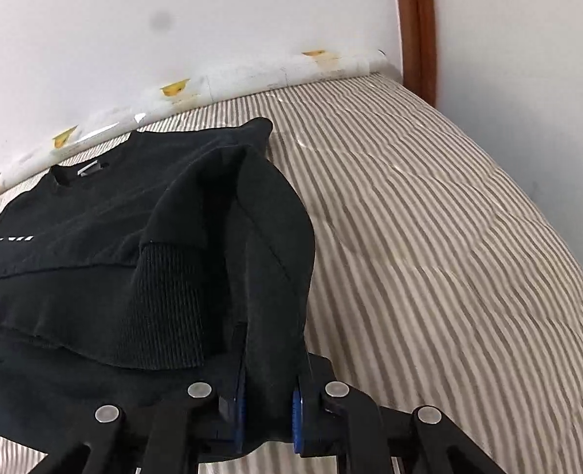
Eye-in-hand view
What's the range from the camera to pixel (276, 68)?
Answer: roughly 0.443 m
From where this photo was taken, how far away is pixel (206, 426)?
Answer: roughly 0.061 m
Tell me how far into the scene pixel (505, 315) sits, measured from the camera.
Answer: roughly 0.160 m
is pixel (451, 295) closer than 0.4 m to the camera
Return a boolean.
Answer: true
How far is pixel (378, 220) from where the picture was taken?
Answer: roughly 0.230 m
